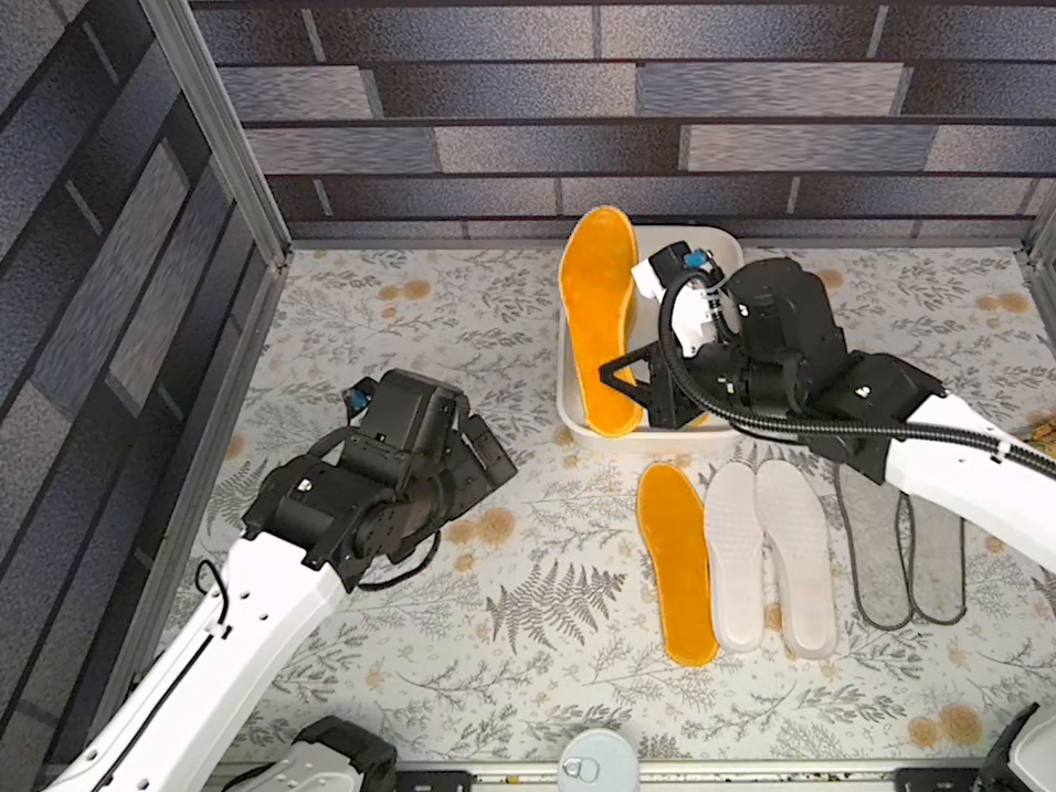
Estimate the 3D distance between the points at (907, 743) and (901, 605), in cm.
13.7
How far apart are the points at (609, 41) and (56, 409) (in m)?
0.736
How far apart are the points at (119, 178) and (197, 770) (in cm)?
69.4
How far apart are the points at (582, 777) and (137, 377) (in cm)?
65.8
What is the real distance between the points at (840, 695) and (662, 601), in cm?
20.4
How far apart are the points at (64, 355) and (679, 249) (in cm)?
62.5
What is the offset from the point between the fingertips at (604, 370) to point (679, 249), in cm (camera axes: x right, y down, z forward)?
6.4, -10.6, -6.9
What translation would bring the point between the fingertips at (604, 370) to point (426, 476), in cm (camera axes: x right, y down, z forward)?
-13.8, 7.7, -10.5
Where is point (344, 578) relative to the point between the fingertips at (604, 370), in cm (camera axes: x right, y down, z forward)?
-16.0, 11.6, -23.2
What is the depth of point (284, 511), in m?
0.506
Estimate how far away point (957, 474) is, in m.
0.512
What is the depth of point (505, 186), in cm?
119.4
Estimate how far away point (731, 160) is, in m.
1.176
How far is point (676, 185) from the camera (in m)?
1.201
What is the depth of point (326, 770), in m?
0.627
